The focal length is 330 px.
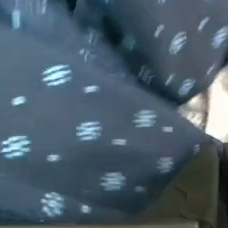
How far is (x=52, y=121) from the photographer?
0.304ft

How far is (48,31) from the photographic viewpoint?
0.101m

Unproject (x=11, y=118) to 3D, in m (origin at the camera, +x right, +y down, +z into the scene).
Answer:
(-0.025, 0.001, 0.093)

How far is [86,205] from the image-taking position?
0.097m

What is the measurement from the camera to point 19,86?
0.307 feet

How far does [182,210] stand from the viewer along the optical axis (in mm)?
63

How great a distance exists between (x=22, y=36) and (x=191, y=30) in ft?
0.164

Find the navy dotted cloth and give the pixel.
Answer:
(17, 99)

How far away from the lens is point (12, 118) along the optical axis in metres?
0.093

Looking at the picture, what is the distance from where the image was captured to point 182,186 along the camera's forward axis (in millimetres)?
73

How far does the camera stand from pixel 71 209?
3.71 inches

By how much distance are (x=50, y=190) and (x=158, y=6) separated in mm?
61

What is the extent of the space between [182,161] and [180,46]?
37 millimetres

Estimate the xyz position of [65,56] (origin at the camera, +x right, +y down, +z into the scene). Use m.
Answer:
(-0.013, -0.016, 0.094)

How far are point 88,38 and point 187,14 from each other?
0.106ft
